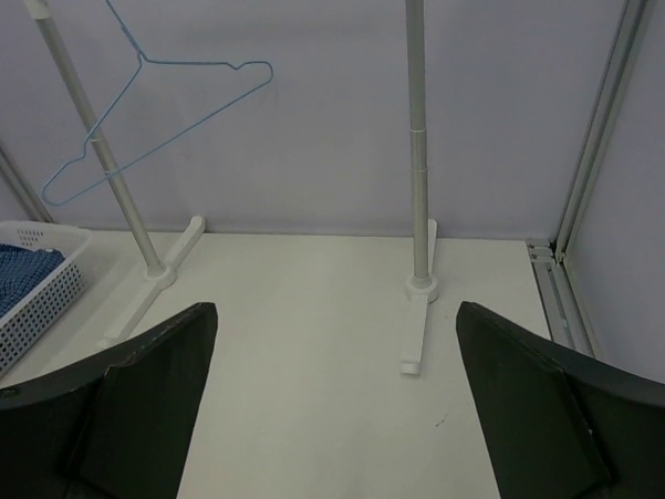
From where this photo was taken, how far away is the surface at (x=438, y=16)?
65 centimetres
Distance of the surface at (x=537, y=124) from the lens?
73 centimetres
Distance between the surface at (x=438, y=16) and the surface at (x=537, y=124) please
25 centimetres
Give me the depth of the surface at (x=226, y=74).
76 centimetres
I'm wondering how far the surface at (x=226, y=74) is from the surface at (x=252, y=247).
34 centimetres
